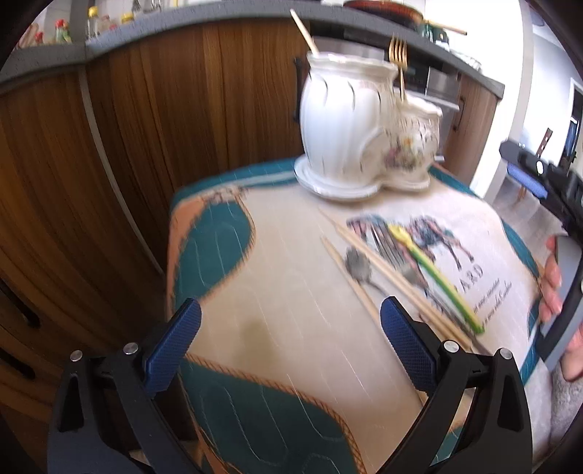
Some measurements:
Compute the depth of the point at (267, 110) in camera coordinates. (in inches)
16.7 in

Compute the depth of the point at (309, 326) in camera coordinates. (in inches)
5.7 in

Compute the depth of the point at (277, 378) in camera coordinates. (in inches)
4.6 in

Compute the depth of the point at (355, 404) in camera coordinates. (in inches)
4.1 in

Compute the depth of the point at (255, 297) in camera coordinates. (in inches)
6.3 in

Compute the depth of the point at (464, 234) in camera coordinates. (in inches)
8.2 in

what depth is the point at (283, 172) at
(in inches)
11.0 in

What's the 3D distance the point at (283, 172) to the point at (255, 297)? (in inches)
7.0 in

